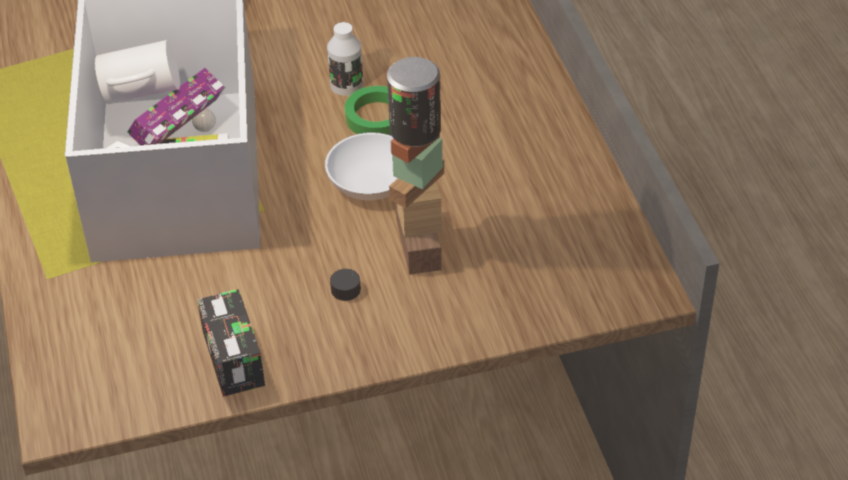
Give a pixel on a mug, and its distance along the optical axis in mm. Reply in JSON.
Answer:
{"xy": [137, 72], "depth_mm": 2536}

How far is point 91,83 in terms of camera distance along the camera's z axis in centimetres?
257.9

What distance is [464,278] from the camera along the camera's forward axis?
7.991ft

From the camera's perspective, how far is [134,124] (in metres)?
2.525

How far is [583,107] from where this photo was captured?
270.7cm

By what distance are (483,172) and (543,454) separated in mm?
712

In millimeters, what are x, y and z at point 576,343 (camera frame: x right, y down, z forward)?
(222, 151, 2354)

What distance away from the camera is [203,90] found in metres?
2.612

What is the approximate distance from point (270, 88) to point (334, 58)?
13.9 cm

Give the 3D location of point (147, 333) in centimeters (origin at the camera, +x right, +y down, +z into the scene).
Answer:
(-40.6, 13.7, 237.0)

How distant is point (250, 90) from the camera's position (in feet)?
8.517

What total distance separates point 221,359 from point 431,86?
1.562ft

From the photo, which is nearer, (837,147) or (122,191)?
(122,191)

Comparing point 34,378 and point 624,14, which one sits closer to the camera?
point 34,378

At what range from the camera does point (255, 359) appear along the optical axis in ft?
7.380

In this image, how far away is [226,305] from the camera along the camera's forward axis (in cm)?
230.8

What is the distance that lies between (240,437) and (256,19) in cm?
80.8

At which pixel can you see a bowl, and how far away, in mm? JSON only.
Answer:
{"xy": [362, 166], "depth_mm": 2608}

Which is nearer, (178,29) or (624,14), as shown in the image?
(178,29)
